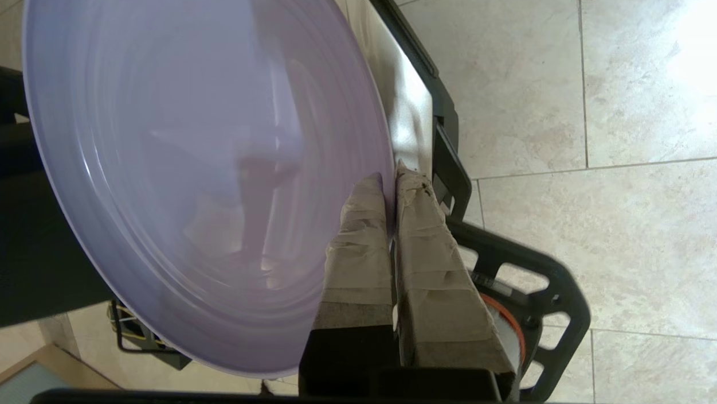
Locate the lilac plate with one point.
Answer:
[208,183]

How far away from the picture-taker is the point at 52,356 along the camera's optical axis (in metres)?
2.072

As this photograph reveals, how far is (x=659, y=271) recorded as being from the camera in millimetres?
627

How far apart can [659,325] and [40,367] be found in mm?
2704

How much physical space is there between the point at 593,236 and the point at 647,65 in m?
0.286

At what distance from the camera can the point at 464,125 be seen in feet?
2.221

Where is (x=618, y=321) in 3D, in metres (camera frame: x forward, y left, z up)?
(0.690, -0.491, -0.226)

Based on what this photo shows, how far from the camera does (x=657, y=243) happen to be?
61.2 centimetres

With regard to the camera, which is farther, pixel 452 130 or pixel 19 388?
pixel 19 388

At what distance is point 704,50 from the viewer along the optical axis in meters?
0.500

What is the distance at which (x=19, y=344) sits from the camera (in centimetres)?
213.9

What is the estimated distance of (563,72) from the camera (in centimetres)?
57.9

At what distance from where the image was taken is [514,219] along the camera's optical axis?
0.703 metres

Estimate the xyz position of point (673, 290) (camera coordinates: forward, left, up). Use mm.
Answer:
(628, -541, -151)

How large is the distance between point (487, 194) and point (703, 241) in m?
0.337

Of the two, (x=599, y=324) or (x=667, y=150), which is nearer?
(x=667, y=150)

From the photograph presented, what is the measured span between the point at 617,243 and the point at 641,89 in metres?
0.259

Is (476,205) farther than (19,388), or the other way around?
(19,388)
